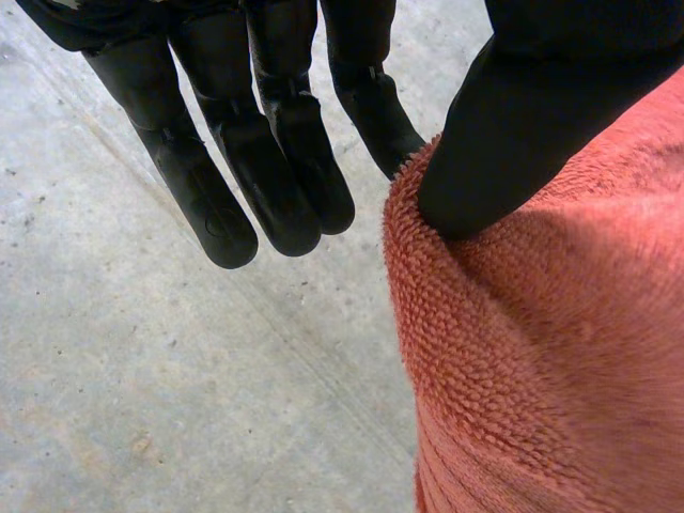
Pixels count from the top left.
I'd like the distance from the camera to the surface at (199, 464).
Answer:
Estimated at 58 cm.
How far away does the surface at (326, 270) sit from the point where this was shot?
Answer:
Around 71 cm.
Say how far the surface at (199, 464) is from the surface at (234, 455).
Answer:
They're about 5 cm apart.
